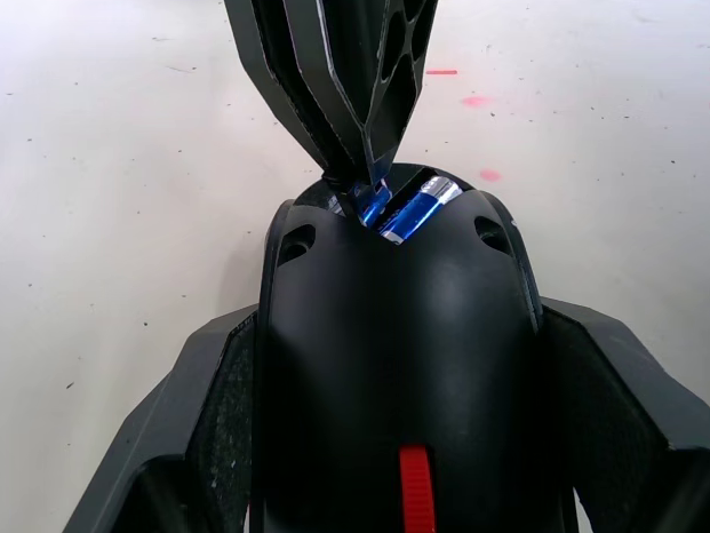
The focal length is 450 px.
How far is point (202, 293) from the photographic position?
0.12m

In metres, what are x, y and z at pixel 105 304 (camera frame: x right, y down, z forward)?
(-0.066, 0.010, 0.117)

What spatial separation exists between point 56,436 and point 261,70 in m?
0.09

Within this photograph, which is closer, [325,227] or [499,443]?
[499,443]

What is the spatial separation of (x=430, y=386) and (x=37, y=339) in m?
0.10

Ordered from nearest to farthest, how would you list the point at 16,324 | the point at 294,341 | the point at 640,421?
the point at 640,421, the point at 294,341, the point at 16,324

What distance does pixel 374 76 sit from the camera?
0.228ft

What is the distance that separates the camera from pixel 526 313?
87 mm

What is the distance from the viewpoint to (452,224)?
0.10 m

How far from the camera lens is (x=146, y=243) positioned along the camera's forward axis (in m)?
0.13

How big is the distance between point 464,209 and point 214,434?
2.73 inches

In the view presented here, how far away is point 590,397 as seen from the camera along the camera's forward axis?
0.07 metres

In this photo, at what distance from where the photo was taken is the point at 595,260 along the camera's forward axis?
0.12m

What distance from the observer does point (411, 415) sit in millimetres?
75

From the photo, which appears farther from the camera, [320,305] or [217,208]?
[217,208]

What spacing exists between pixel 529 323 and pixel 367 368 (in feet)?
0.11

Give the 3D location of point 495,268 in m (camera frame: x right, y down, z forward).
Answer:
(0.029, 0.000, 0.092)

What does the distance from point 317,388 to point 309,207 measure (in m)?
0.04

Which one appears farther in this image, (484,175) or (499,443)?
(484,175)

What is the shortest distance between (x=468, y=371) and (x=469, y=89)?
0.12 m

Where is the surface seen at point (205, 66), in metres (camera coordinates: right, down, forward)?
(-0.059, -0.078, 0.176)

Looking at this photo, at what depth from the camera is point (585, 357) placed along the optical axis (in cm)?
7.1

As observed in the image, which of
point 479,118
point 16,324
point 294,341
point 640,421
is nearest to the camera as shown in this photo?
point 640,421
